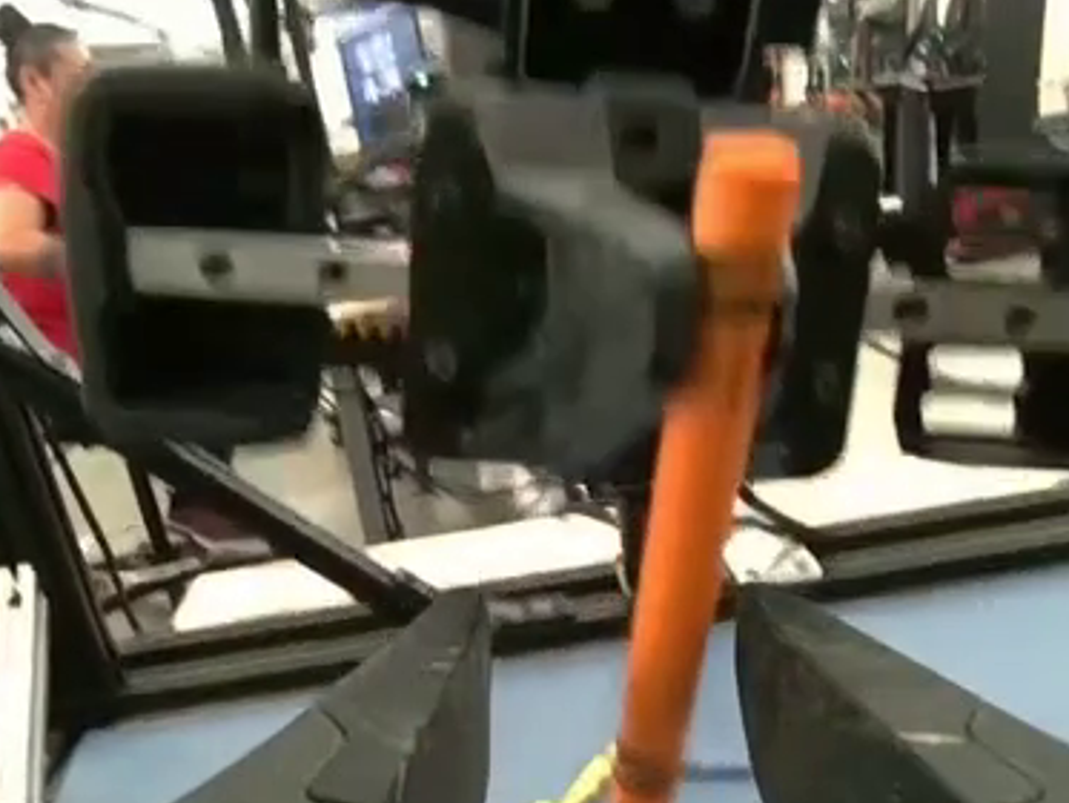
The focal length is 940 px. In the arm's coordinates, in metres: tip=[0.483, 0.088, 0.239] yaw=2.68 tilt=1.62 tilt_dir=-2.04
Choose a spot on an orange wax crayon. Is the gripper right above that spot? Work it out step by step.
Orange wax crayon: at (694, 491)
Spot straight below the gripper: (611, 664)
Gap right in the picture ≈ 0.011 m
Gap up in the picture ≈ -0.004 m
Picture right, in the arm's axes = (cos(yaw), sin(yaw)) = (cos(2.68), sin(2.68)) = (-0.895, 0.445)
Picture up, in the arm's axes = (-sin(yaw), cos(yaw)) = (-0.445, -0.895)
Move = gap right × picture right + gap up × picture up = 0.011 × (-0.895, 0.445) + (-0.004) × (-0.445, -0.895) = (-0.008, 0.008) m
Goal = tip + move = (0.483, 0.088) + (-0.008, 0.008) = (0.475, 0.096) m
Distance to move = √((-0.008)² + 0.008²) = 0.011 m
Lined up (within 0.02 m)? 0.011 < 0.02, so yes
